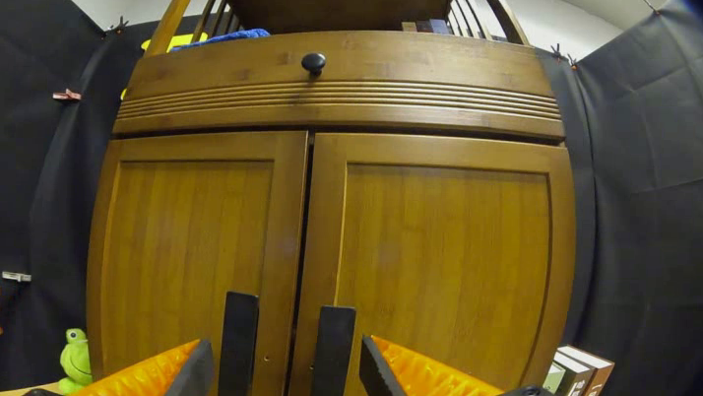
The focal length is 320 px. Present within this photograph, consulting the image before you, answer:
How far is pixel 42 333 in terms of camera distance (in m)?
0.51

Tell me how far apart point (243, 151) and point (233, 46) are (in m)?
0.18

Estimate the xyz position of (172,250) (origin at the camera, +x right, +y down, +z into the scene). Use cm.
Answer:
(-18.6, 6.4, 28.7)

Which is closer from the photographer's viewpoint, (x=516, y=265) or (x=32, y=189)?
(x=516, y=265)

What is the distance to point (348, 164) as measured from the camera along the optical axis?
300 millimetres

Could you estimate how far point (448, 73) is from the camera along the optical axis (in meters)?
0.32

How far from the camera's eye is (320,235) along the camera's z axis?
0.938 ft

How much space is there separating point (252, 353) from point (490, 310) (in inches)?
8.83

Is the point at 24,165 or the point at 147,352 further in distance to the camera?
the point at 24,165

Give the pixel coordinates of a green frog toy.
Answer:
(75,358)

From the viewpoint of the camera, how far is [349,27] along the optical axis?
77.2 cm

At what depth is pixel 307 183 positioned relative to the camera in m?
0.30

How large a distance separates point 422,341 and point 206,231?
246 mm

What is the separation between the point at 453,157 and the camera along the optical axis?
294 millimetres

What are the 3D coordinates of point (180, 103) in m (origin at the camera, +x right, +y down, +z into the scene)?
(-0.202, -0.133, 0.324)

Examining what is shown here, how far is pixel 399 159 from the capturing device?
0.973 ft

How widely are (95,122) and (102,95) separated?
13.0cm

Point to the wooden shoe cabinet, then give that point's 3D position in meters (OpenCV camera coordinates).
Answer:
[333, 95], at (-0.016, -0.124, 0.318)
